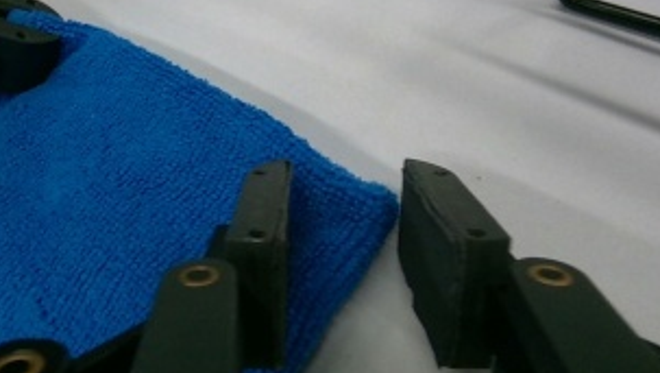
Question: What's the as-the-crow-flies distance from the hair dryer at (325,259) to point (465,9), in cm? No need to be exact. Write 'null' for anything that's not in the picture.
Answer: null

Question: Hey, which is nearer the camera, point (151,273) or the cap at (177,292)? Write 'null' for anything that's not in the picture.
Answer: null

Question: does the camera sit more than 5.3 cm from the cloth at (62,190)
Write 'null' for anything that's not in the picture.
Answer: Yes.

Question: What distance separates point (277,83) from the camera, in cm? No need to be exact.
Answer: Estimated at 14 cm.

